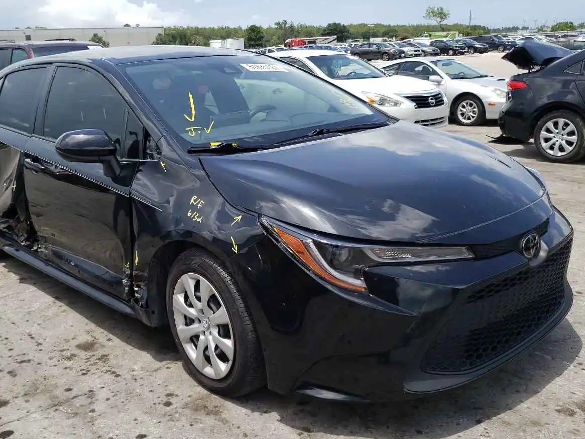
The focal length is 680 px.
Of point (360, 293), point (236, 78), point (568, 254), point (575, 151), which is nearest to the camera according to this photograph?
point (360, 293)

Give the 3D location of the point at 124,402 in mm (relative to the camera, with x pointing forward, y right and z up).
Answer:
(3278, -821, -894)

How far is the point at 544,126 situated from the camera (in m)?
8.95

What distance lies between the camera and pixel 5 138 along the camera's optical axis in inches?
182

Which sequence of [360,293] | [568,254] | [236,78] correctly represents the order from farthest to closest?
[236,78] → [568,254] → [360,293]

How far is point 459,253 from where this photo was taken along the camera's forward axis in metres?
2.81

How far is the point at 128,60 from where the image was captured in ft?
13.2

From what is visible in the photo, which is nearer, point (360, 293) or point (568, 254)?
point (360, 293)

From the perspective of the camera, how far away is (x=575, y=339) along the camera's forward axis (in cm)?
380

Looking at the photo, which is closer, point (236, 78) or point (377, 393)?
point (377, 393)

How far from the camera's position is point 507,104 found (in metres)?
9.34

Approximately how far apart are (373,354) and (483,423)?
692mm

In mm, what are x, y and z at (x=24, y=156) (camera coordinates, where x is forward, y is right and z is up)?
(4358, -1771, 416)

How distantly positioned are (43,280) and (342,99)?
2.62 m

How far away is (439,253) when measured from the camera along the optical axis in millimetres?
2773

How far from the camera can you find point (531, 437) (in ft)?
9.55

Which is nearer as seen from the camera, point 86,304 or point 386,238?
point 386,238

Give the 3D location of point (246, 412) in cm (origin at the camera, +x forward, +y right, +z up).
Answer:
(316, -22, -90)

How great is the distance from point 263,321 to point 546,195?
5.46 feet

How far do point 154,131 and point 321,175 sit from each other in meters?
0.97

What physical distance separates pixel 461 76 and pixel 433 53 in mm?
44381

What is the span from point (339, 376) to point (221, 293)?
0.64 m

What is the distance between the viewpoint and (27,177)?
434 centimetres
